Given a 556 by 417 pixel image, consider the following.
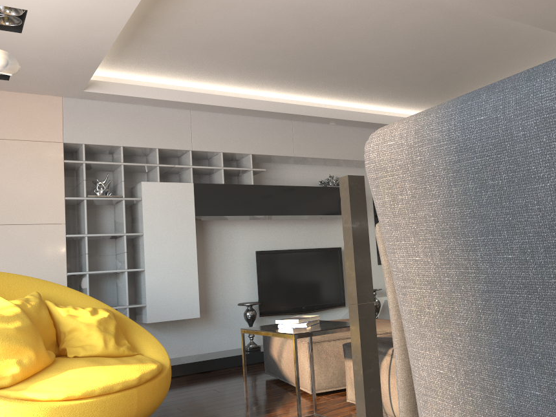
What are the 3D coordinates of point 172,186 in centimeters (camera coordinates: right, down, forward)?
(-98, -21, 549)

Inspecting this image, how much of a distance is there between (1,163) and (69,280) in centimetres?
116

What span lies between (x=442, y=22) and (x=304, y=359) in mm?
2738

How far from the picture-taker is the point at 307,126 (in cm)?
630

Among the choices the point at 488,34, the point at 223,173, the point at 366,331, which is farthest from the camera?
the point at 223,173

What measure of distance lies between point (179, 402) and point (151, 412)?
90 cm

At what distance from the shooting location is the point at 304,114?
6041 mm

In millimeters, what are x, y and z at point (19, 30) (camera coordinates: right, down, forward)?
(-1643, -1139, 3857)

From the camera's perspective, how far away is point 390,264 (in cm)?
50

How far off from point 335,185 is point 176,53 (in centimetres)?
248

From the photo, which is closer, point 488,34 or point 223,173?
point 488,34

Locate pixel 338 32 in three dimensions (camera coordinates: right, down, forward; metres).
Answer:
(0.48, -1.37, 4.44)

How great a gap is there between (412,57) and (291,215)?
2063 millimetres

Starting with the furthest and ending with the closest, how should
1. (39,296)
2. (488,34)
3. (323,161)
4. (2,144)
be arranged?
(323,161)
(2,144)
(488,34)
(39,296)

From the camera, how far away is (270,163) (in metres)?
6.46

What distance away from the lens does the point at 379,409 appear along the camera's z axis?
247 cm

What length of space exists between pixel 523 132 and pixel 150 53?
4.70 metres

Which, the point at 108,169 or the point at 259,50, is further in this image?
the point at 108,169

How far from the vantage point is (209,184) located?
5.67 metres

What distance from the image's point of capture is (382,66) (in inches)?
205

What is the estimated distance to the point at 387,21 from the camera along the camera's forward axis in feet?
14.0

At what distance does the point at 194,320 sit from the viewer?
19.1 feet

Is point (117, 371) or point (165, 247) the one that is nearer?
point (117, 371)
